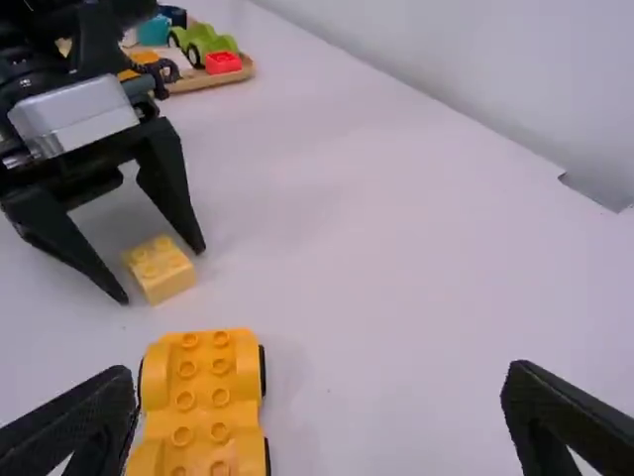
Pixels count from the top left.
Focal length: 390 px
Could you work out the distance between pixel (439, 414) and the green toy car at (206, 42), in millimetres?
485
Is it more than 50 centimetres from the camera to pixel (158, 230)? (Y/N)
N
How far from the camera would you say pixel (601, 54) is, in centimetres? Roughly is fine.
37
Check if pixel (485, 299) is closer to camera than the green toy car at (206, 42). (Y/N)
Y
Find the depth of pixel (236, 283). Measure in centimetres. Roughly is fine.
26
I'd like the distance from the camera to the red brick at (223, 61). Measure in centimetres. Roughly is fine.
45
